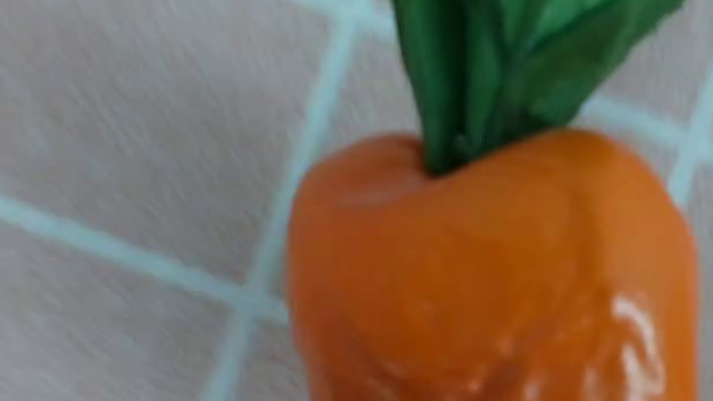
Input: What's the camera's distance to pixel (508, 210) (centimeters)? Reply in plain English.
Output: The camera is 8.1 cm from pixel (508, 210).
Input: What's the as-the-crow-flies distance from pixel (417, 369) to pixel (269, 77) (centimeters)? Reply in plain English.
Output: Looks like 6.4 cm.
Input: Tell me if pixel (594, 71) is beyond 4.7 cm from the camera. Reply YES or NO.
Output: YES
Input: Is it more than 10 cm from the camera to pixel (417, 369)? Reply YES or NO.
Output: NO
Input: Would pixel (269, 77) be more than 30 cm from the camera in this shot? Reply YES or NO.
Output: NO
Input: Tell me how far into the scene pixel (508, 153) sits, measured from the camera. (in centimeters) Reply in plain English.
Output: Somewhere near 8.7 cm.
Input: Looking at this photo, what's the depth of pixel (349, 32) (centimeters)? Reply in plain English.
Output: 13.3 cm or so.
